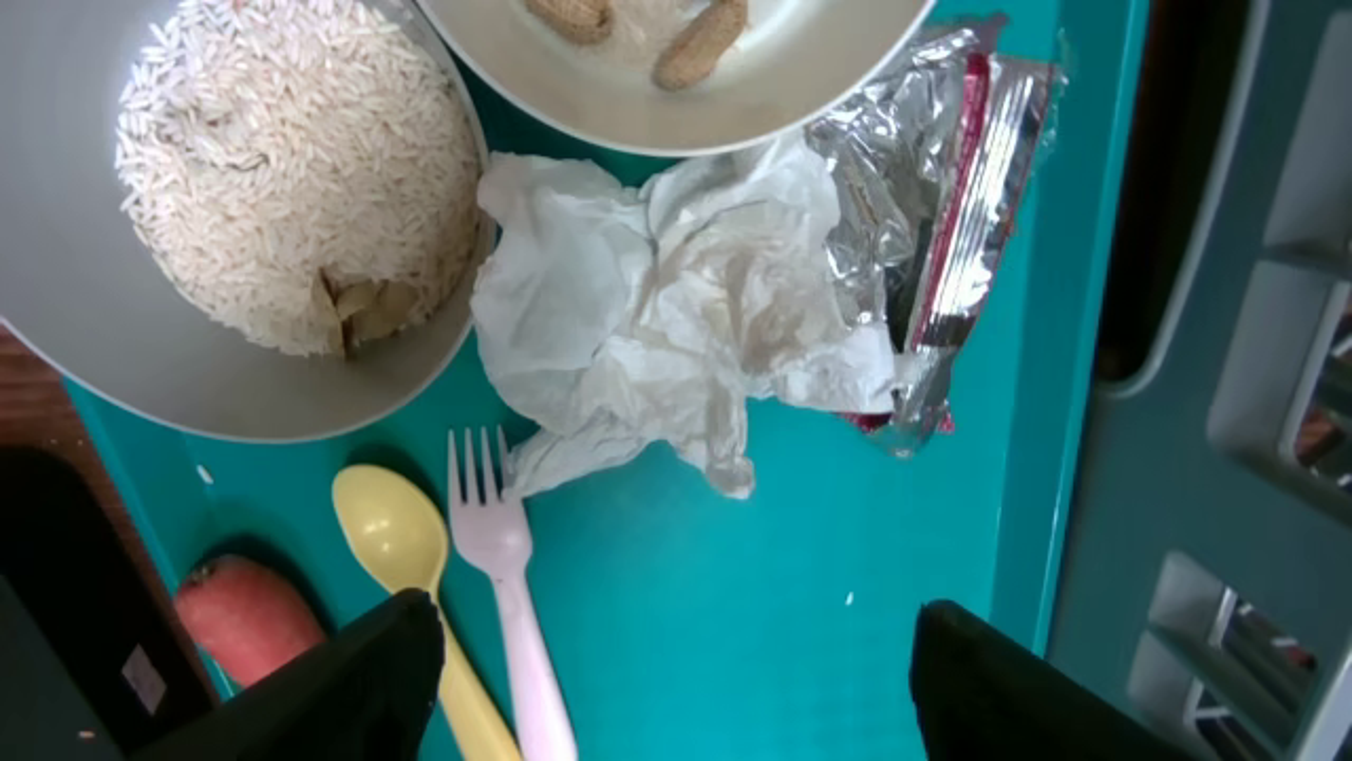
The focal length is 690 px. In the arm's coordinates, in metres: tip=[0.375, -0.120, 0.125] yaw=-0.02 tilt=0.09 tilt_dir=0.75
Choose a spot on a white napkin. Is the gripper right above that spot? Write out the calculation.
White napkin: at (655, 307)
Spot straight below the gripper: (651, 366)
Offset right in the picture ≈ 0.001 m
Offset up in the picture ≈ 0.016 m
Picture right, in the arm's axes = (cos(yaw), sin(yaw)) = (cos(-0.02), sin(-0.02)) = (1.000, -0.020)
Picture up, in the arm's axes = (-sin(yaw), cos(yaw)) = (0.020, 1.000)
Move = offset right × picture right + offset up × picture up = 0.001 × (1.000, -0.020) + 0.016 × (0.020, 1.000) = (0.001, 0.016) m
Goal = tip + move = (0.375, -0.120) + (0.001, 0.016) = (0.376, -0.104) m
Distance to move = √(0.001² + 0.016²) = 0.016 m
Lined up (within 0.02 m)? 0.016 < 0.02, so yes
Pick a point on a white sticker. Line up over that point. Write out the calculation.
White sticker: at (142, 677)
Spot straight below the gripper: (651, 366)
Offset right in the picture ≈ -0.174 m
Offset up in the picture ≈ -0.114 m
Picture right, in the arm's axes = (cos(yaw), sin(yaw)) = (cos(-0.02), sin(-0.02)) = (1.000, -0.020)
Picture up, in the arm's axes = (-sin(yaw), cos(yaw)) = (0.020, 1.000)
Move = offset right × picture right + offset up × picture up = -0.174 × (1.000, -0.020) + (-0.114) × (0.020, 1.000) = (-0.176, -0.111) m
Goal = tip + move = (0.375, -0.120) + (-0.176, -0.111) = (0.199, -0.231) m
Distance to move = √((-0.176)² + (-0.111)²) = 0.208 m
Already lined up (within 0.02 m)? 0.208 ≥ 0.02, so no
